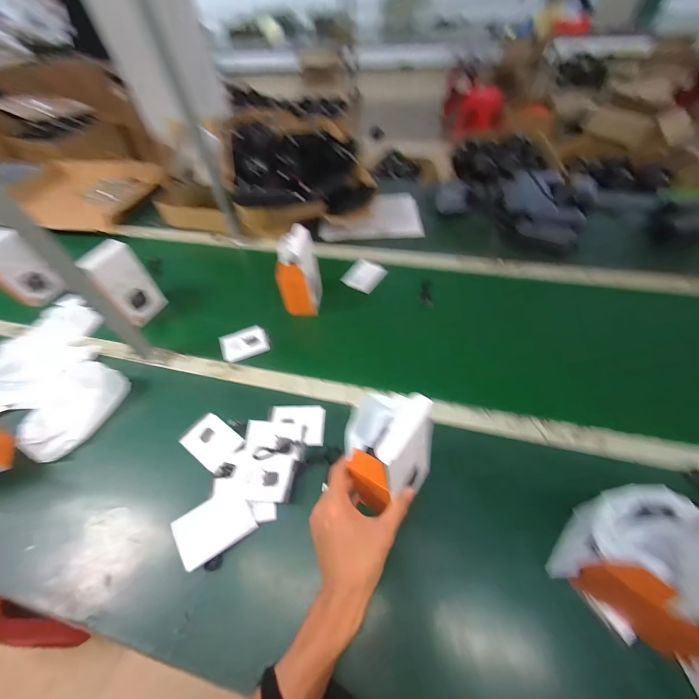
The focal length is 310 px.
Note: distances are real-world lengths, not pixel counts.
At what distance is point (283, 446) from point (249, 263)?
1.848ft

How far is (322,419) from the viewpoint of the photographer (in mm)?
565

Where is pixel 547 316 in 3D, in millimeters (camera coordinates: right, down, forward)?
(422, -70, 659)

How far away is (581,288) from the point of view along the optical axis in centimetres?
56.0

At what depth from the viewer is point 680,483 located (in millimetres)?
465

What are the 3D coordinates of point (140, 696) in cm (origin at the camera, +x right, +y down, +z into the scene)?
(-63.1, 105.1, 93.7)

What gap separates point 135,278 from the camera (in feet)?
2.32

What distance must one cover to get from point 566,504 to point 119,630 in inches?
25.38

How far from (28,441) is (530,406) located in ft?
3.42

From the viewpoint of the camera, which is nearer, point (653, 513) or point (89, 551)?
point (653, 513)

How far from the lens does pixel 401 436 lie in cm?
35.5

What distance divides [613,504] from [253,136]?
1.12 meters

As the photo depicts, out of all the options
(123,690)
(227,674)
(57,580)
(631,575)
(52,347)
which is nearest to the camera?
(631,575)

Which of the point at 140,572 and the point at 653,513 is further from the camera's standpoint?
the point at 140,572

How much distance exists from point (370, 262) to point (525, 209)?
45.0 cm

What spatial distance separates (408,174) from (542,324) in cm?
159.3

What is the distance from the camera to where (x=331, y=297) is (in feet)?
2.62

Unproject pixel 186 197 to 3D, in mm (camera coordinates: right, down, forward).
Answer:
(-460, -428, 874)

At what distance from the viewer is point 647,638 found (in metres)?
0.36

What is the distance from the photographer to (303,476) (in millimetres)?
497

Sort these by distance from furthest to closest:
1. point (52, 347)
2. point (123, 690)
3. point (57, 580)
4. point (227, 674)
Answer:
point (123, 690)
point (52, 347)
point (57, 580)
point (227, 674)

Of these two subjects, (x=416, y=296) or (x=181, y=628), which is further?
(x=416, y=296)

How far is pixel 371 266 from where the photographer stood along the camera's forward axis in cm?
81.9
